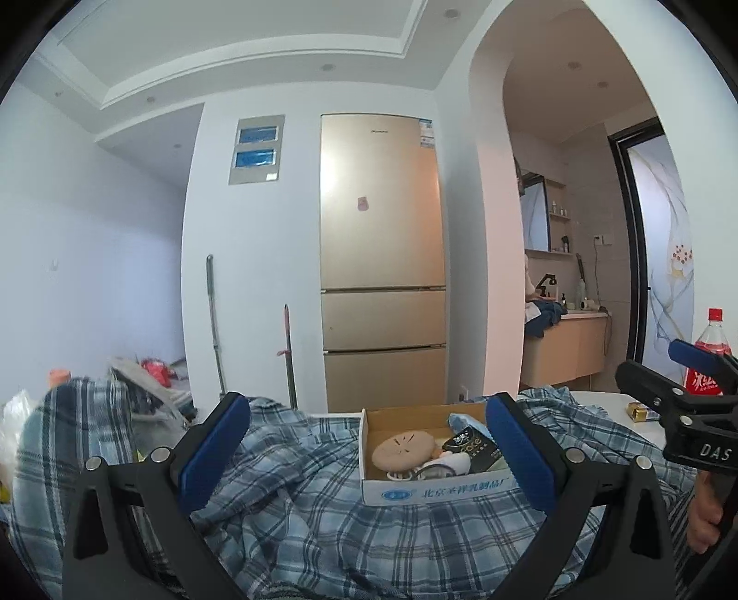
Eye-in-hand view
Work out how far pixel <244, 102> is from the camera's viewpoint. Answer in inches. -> 56.6
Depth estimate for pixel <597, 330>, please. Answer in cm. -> 137.9
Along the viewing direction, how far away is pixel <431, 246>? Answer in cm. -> 115.3
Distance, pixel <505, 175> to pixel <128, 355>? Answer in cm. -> 358.8
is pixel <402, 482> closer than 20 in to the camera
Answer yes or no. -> yes
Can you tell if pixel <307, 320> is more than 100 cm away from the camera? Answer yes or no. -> yes
